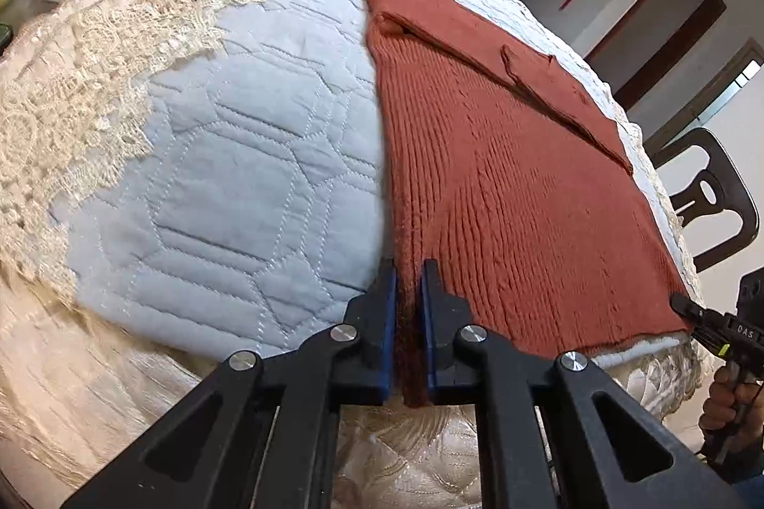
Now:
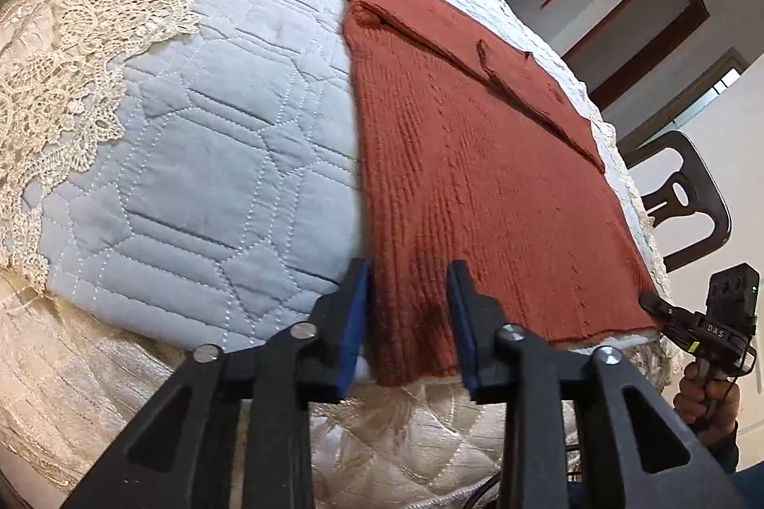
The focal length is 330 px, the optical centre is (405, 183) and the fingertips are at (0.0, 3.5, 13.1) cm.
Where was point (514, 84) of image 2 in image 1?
[539, 88]
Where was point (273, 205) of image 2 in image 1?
[304, 217]
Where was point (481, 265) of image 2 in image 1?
[511, 272]
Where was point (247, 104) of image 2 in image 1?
[274, 117]
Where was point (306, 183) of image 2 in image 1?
[337, 194]
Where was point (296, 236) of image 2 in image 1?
[327, 247]
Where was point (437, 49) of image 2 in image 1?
[461, 56]
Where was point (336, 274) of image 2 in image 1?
[368, 284]
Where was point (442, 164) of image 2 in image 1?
[470, 171]
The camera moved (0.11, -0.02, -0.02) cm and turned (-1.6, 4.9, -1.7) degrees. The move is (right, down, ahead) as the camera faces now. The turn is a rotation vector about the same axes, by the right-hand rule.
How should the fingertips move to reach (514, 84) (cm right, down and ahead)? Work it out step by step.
Match in image 1: (539, 88)
Lens distortion: small
Corrected for the turn = (539, 88) rotated by (1.6, -4.9, 1.7) degrees = (511, 85)
Disparity in x = 511 - 514 = -3 px, too small to triangulate
Estimated depth ~ 30.8 cm
Right of the camera ~ 11.0 cm
Down from the camera ~ -9.9 cm
From the fingertips = (right, down, depth) - fingertips = (11.0, -9.9, 30.8) - (0.0, 3.5, 13.1) = (11.0, -13.4, 17.7) cm
Between the fingers? no
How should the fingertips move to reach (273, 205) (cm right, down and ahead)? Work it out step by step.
Match in image 1: (304, 217)
Lens distortion: small
Corrected for the turn = (304, 217) rotated by (1.6, -4.9, 1.7) degrees = (272, 205)
Disparity in x = 272 - 273 = -1 px, too small to triangulate
Estimated depth ~ 11.8 cm
Right of the camera ~ -5.0 cm
Down from the camera ~ 0.9 cm
From the fingertips = (right, down, depth) - fingertips = (-5.0, 0.9, 11.8) - (0.0, 3.5, 13.1) = (-5.0, -2.6, -1.3) cm
Between the fingers? no
